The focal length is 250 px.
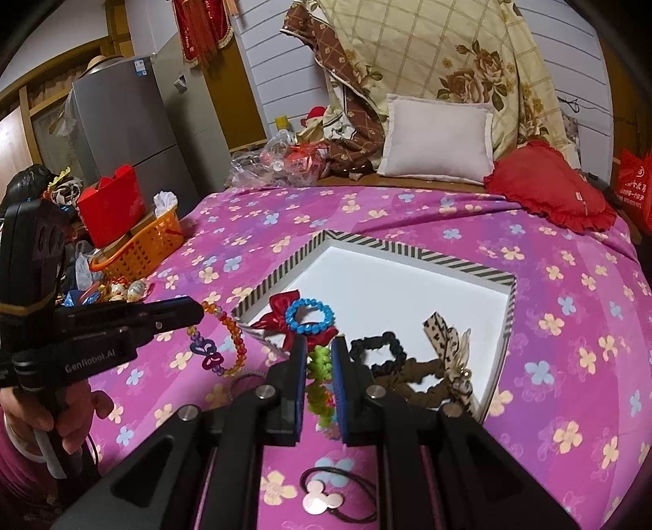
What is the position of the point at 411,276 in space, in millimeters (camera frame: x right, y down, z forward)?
(142, -4, 347)

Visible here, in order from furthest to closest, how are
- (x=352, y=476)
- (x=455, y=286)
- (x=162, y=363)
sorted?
(x=162, y=363) > (x=455, y=286) > (x=352, y=476)

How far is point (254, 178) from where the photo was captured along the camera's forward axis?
87.9cm

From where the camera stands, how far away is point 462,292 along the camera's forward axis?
29.8 centimetres

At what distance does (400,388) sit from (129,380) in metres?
0.416

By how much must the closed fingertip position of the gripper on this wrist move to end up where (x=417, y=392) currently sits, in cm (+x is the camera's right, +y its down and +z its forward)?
(9.7, 7.1, 7.6)

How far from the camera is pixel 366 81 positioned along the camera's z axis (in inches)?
28.01

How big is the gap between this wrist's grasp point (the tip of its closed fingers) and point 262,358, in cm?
20.0

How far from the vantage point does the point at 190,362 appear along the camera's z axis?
323 millimetres

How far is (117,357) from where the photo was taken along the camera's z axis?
94mm

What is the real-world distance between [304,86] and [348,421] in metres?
1.281

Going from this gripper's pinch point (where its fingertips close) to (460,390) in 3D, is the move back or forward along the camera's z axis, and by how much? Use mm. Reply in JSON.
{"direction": "forward", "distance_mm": 20}

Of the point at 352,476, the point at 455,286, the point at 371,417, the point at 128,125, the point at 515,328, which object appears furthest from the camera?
the point at 128,125

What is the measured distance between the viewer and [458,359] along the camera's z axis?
0.215 meters

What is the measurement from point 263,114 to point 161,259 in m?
0.985

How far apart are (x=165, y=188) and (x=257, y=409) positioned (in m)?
1.547

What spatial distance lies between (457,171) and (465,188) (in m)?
0.071

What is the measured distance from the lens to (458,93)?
23.91 inches

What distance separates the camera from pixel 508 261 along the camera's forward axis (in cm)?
31.6

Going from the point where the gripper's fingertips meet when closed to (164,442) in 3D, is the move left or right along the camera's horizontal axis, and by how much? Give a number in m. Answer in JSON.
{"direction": "left", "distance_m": 0.043}

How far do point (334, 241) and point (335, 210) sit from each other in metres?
0.171

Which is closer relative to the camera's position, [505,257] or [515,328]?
[515,328]

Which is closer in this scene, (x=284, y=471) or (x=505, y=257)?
(x=284, y=471)

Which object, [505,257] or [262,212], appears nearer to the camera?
[505,257]

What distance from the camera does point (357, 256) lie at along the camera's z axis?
0.413 metres

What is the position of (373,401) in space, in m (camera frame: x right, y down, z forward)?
(0.019, 0.039, 0.070)

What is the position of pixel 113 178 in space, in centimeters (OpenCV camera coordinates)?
(-52.7, -26.3, 45.6)
